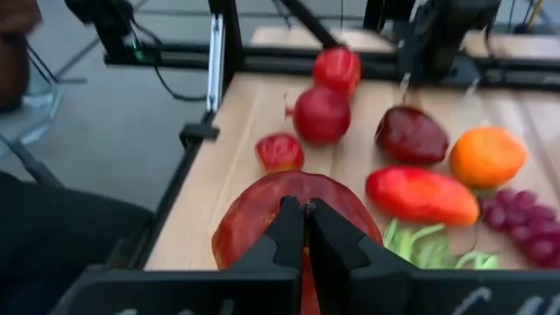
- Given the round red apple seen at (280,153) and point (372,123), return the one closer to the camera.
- the round red apple seen at (280,153)
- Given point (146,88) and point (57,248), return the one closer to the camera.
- point (57,248)
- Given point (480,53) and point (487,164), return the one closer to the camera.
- point (487,164)
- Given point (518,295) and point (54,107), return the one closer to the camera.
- point (518,295)
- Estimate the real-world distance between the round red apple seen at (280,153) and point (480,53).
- roughly 0.452m
